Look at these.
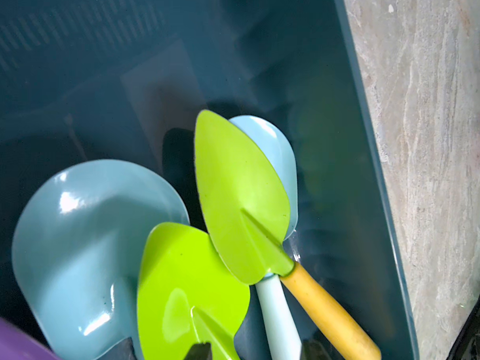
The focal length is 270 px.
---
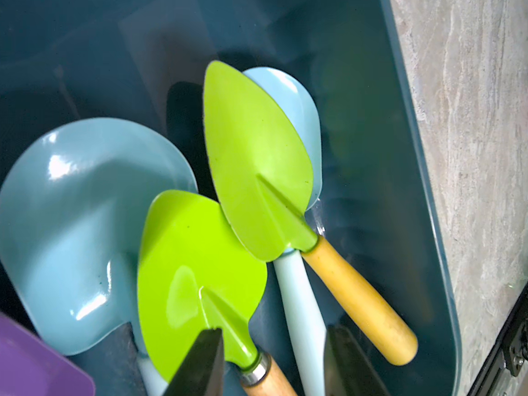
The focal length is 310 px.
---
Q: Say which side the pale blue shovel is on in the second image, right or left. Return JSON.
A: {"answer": "left"}
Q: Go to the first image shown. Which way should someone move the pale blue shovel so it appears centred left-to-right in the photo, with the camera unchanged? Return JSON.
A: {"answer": "right"}
